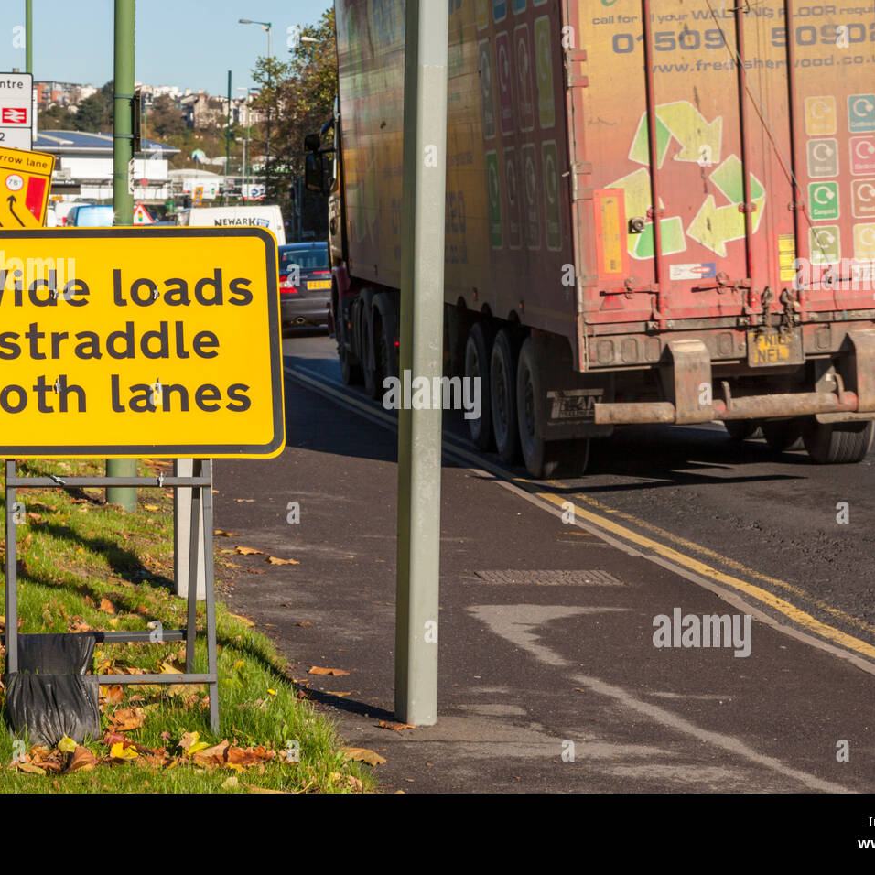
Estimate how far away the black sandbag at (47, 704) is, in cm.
584.8
